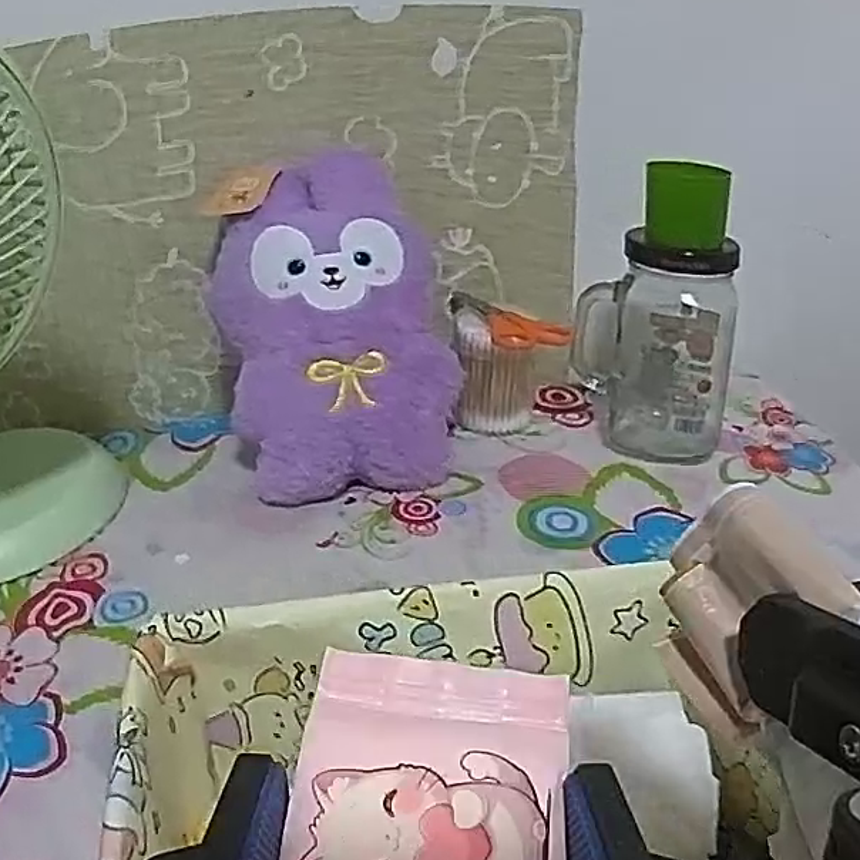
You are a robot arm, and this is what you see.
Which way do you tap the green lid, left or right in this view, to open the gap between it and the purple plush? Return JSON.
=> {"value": "right"}
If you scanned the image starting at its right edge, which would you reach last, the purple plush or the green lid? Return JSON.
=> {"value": "the purple plush"}
